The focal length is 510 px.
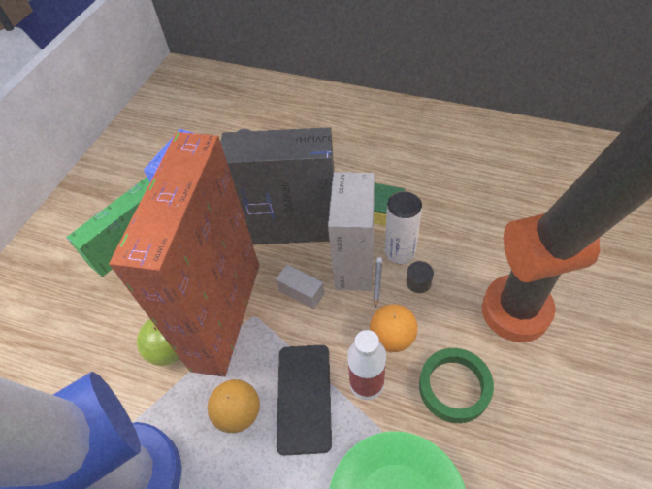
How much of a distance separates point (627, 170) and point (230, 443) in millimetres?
592

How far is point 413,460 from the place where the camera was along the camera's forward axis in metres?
0.680

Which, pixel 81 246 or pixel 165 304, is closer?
pixel 165 304

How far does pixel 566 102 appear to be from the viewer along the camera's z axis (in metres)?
1.005

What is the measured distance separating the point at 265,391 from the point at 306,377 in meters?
0.063

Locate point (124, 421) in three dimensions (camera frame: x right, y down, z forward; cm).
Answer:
(-22.1, 19.5, 57.5)

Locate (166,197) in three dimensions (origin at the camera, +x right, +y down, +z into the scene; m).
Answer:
(-0.180, -0.053, 0.588)

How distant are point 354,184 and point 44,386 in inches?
21.73

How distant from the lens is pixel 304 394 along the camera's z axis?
742 millimetres

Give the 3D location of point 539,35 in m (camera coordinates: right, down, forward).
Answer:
(0.389, -0.380, 0.918)

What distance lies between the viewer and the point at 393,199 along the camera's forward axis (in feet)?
2.555

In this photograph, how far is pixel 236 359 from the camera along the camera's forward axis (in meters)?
0.790

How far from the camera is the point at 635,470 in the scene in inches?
25.96

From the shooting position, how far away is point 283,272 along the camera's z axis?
830mm

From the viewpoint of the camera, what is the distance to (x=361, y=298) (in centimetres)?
83.6

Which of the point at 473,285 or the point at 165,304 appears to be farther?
the point at 473,285

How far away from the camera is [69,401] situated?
0.513 m

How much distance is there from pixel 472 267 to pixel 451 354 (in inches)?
6.99

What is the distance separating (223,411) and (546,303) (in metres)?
0.496

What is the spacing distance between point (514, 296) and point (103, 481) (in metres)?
0.565
